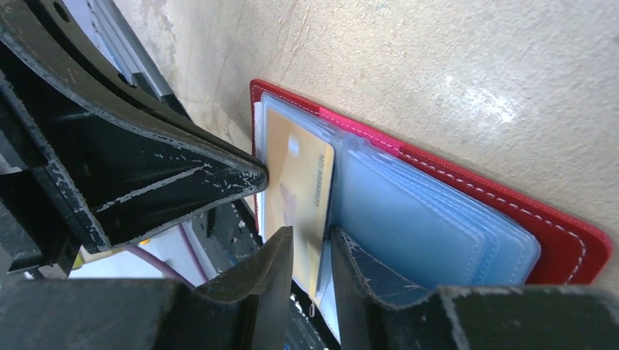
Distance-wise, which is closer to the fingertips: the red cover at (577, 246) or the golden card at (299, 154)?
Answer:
the golden card
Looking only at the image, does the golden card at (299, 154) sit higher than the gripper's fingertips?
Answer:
yes
